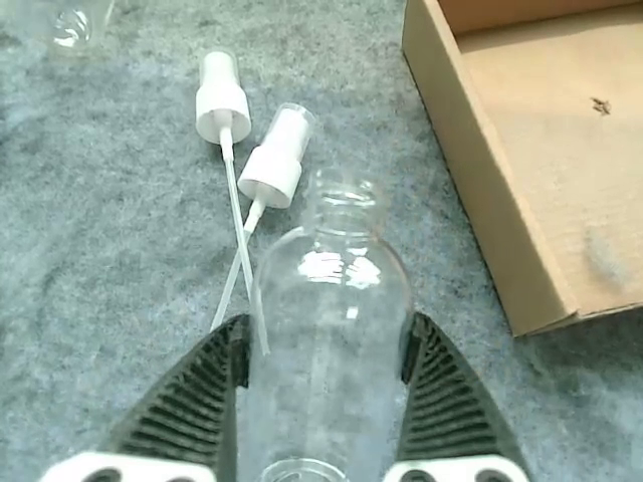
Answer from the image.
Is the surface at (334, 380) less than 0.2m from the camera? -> Yes
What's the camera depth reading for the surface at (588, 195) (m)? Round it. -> Approx. 0.20m
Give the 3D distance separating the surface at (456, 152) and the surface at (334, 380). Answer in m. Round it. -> Approx. 0.12m
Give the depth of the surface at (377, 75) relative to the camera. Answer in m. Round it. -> Approx. 0.22m
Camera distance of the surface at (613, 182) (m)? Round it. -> Approx. 0.21m
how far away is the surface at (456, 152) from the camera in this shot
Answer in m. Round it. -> Approx. 0.19m
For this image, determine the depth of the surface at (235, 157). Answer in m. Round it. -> Approx. 0.21m
